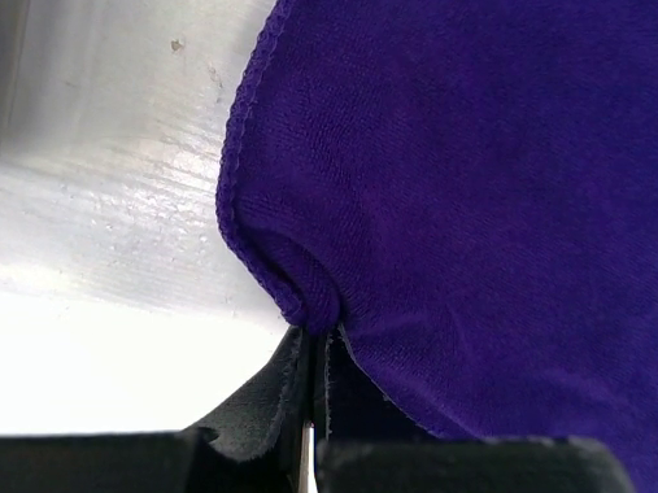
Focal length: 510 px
When you look at this picture and think about how far things are from the camera, which would you say is nearer, pixel <309, 24> or pixel <4, 317>?
=> pixel <309, 24>
Tell me how far into the scene pixel <5, 408> sits, measured from the camera. Report lengths in inches.
=> 7.0 inches
What depth would a depth sensor at the camera report for pixel <247, 131> in inches?
=> 5.3 inches
Give me the range from the camera to pixel <547, 116>. Report lengths in inches.
=> 5.5 inches
